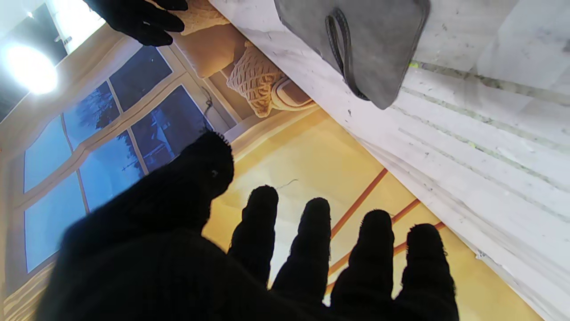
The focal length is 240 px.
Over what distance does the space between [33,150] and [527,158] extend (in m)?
1.299

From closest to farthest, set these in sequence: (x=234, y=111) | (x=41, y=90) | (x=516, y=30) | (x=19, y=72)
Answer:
(x=516, y=30), (x=234, y=111), (x=41, y=90), (x=19, y=72)

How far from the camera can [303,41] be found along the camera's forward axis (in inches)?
15.77

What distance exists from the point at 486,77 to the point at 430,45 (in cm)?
5.2

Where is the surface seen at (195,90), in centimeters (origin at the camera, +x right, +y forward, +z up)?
(-26.6, 73.6, 21.9)

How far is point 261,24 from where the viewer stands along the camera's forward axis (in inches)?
20.14

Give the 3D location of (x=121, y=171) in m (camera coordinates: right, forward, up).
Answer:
(-0.473, 0.705, -0.025)

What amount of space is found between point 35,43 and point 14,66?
45.3 centimetres

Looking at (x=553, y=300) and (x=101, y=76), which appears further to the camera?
(x=101, y=76)

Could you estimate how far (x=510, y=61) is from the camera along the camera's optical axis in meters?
0.161

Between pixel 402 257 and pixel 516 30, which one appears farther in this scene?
pixel 402 257

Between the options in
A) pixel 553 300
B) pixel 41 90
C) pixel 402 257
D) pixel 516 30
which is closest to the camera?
pixel 516 30

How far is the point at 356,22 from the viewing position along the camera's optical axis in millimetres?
250

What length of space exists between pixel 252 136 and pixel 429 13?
48.2 centimetres

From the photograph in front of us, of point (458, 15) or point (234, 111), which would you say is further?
point (234, 111)

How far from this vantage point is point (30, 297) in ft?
1.981

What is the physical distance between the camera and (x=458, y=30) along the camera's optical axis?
0.177 m

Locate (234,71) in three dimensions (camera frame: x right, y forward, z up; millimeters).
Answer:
(-153, 750, 283)

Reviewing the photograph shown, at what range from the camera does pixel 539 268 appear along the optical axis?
31.1 centimetres

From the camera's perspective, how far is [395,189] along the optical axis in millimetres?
542

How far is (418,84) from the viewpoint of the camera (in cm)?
25.8

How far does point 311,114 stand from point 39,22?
465.4cm

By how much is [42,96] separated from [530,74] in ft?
4.681
